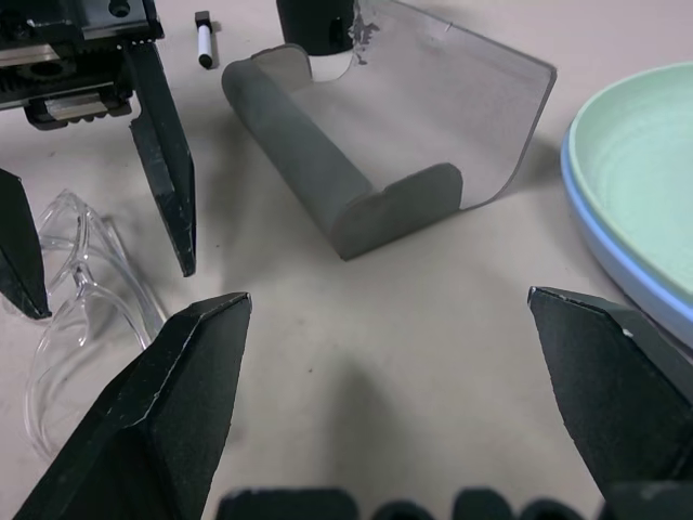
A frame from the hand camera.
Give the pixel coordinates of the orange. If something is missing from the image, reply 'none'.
none
Find the depth of the blue plate. If something is missing from the image, reply 'none'.
Estimated at 14.5 cm.
